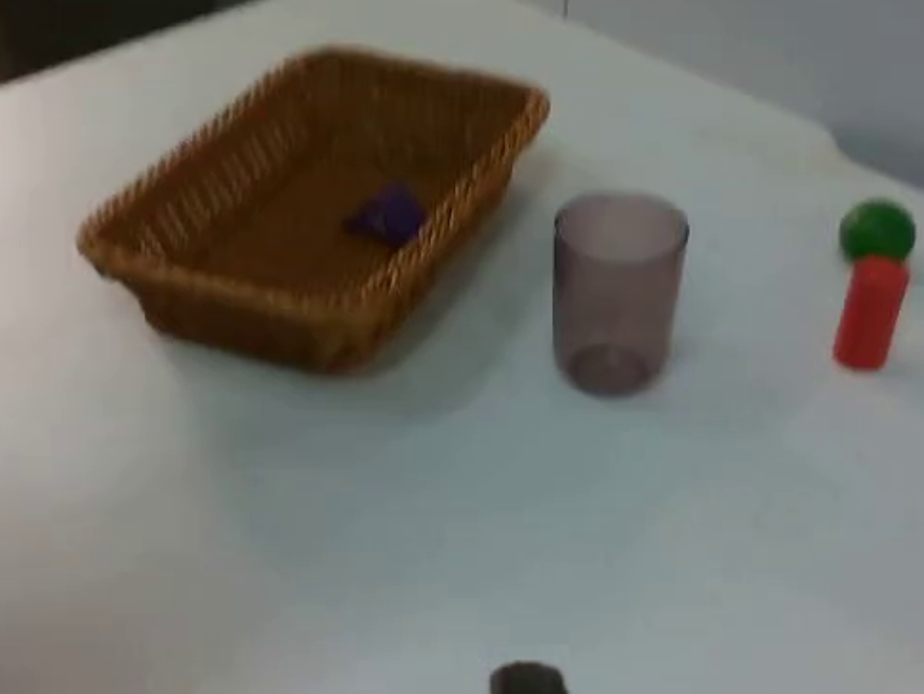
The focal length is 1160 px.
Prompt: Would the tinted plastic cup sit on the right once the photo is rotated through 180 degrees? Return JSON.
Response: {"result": "no"}

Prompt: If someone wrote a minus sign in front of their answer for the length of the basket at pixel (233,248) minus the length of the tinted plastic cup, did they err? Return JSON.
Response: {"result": "yes"}

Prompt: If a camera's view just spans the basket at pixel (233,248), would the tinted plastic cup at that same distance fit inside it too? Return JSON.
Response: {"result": "yes"}

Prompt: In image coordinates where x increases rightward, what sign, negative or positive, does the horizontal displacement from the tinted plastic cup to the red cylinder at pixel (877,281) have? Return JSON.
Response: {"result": "positive"}

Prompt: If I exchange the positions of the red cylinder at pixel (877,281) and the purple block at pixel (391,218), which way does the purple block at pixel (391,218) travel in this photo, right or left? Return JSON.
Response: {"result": "right"}

